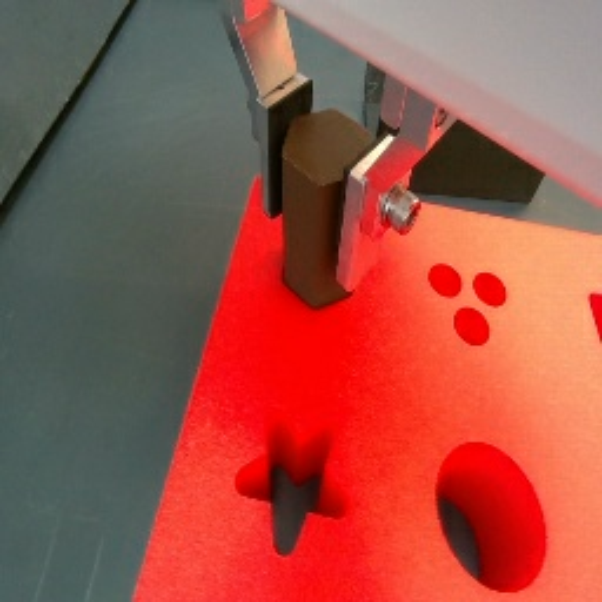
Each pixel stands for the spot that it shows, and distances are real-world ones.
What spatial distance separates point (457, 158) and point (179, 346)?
201mm

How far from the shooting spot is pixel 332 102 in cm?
31.9

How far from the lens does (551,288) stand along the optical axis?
0.17 meters

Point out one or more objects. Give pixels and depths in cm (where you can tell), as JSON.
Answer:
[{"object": "cross", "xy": [290, 483]}, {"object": "red block", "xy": [353, 450], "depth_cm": 12.9}]

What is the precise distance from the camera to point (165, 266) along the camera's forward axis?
9.14 inches

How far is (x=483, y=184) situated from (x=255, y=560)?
0.24 metres

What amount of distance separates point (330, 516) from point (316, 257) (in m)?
0.07

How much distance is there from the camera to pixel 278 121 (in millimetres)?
131

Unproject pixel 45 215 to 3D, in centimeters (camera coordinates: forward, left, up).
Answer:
(25.1, 17.1, 4.6)

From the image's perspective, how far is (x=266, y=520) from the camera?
11.7 centimetres

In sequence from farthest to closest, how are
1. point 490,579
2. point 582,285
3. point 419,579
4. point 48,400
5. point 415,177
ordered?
point 415,177
point 48,400
point 582,285
point 490,579
point 419,579

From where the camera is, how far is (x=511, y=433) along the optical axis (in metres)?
0.13

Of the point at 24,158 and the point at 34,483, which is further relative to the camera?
the point at 24,158

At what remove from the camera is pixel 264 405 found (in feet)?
0.45

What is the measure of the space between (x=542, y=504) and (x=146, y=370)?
0.18 metres

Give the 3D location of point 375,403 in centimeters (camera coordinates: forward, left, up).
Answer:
(13.7, -3.0, -2.8)

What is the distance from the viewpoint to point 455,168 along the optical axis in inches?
9.92

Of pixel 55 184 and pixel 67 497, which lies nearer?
pixel 67 497
